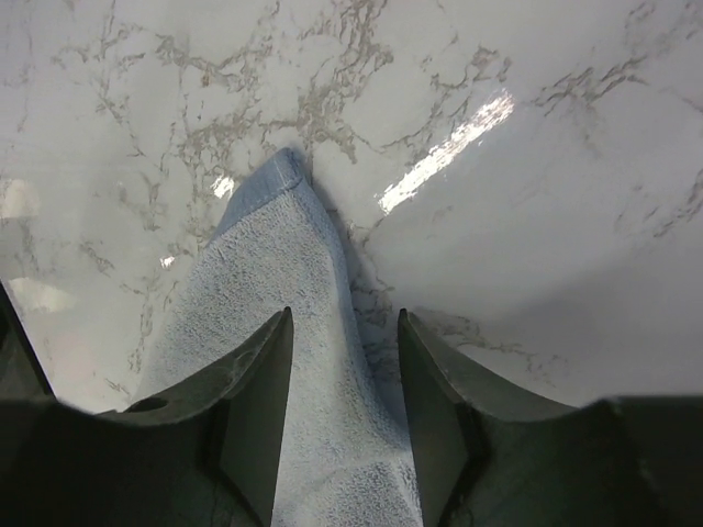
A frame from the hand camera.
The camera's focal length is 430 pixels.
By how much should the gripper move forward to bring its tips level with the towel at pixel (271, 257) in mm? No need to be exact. approx. 31 mm
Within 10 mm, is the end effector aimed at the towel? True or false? false
